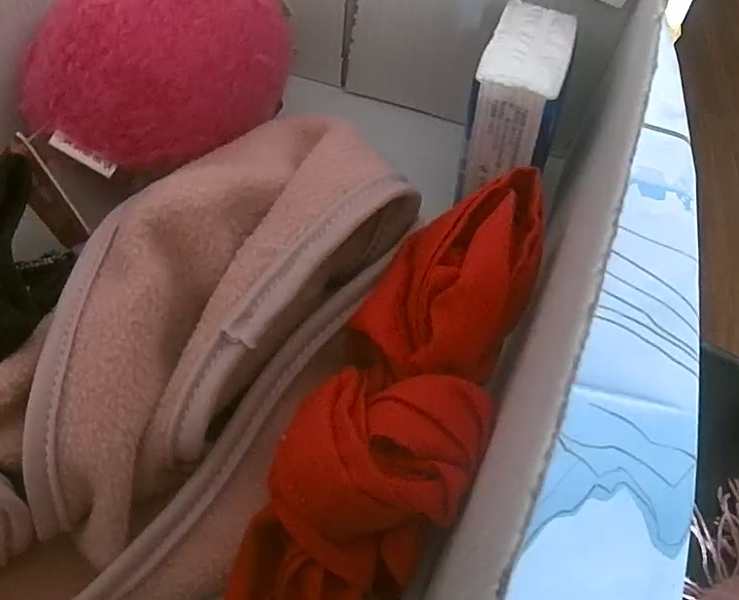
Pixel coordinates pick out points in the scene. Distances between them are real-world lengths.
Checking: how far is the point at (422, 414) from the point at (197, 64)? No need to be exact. The distance is about 0.13 meters.
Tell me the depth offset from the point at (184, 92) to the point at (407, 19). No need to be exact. I'd say 0.05 meters.
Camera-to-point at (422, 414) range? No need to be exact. Close to 0.17 meters.
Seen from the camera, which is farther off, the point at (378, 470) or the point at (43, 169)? My answer is the point at (43, 169).
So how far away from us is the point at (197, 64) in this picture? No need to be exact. 0.22 meters.
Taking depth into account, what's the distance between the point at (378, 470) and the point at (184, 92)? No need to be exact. approx 0.13 meters
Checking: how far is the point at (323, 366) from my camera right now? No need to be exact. It's about 0.21 meters away.
